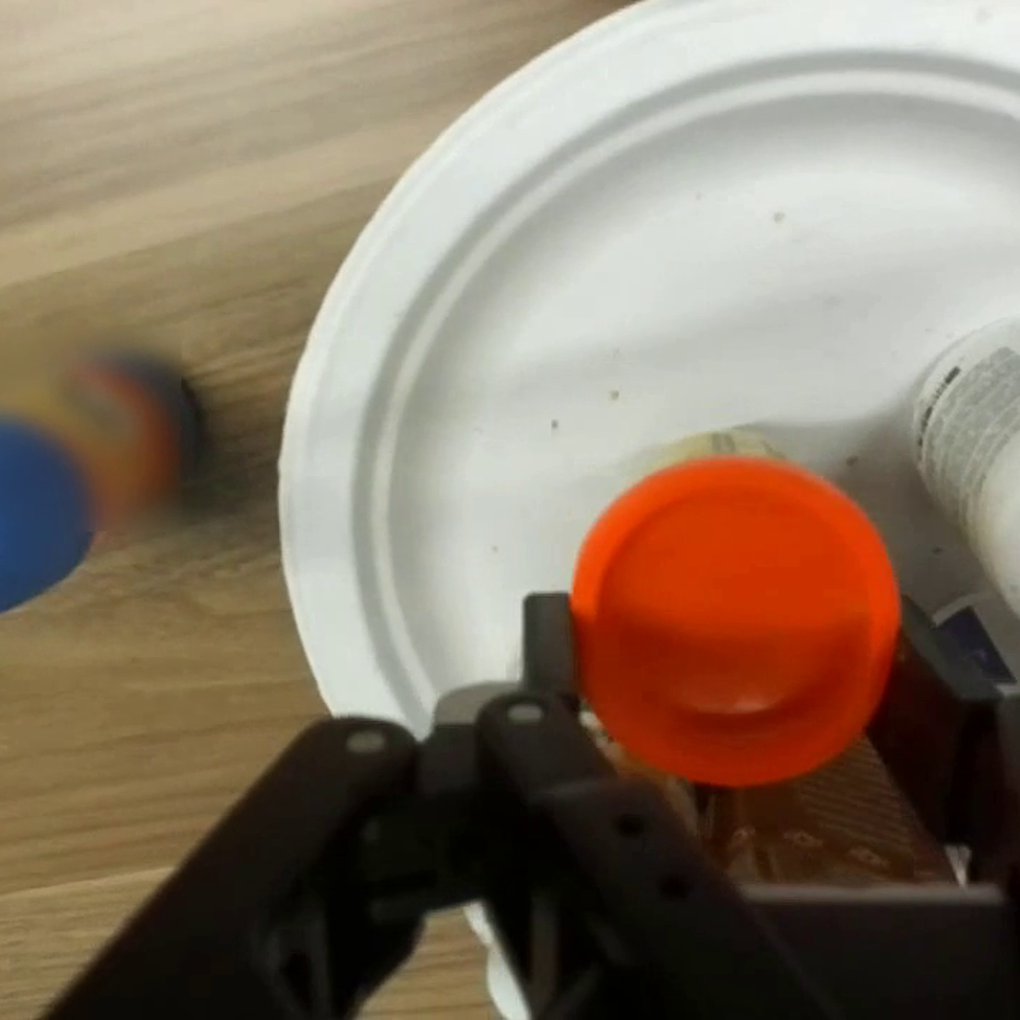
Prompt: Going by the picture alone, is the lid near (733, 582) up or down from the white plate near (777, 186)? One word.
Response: Down

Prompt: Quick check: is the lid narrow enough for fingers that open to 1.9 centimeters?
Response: Nope

